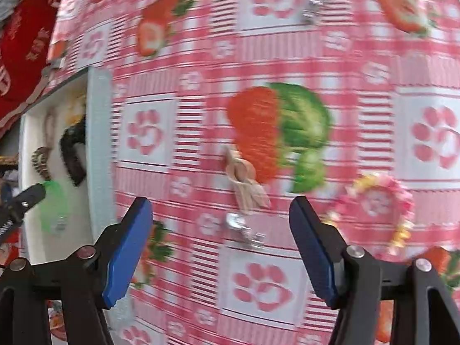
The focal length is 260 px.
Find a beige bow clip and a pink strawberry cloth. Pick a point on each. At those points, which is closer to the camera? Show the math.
Beige bow clip: at (250, 195), depth ≈ 18.9 cm
Pink strawberry cloth: at (408, 75), depth ≈ 14.6 cm
Compare the depths: 14.6 < 18.9
Closer to the camera: pink strawberry cloth
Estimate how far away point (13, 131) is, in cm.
148.5
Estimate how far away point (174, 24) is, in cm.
24.7
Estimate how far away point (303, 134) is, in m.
0.178
